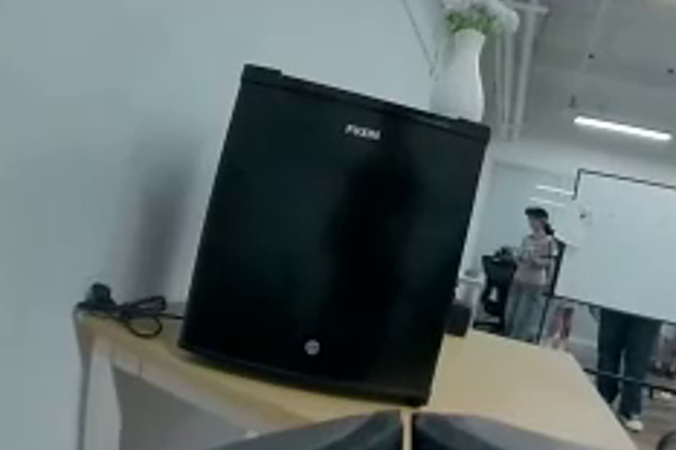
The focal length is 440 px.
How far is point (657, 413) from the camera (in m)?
3.274
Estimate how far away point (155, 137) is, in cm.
82.2
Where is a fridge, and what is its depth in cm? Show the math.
Location: (335, 274)
Endpoints: (298, 384), (367, 96)
Size in pixels = √((367 − 298)² + (384 − 96)²) = 296 px
Actual size ≈ 47.2 cm
Distance = focal length × actual size / size in pixels = 440 × 47.2 / 296 = 70.2 cm
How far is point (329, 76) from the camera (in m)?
1.530
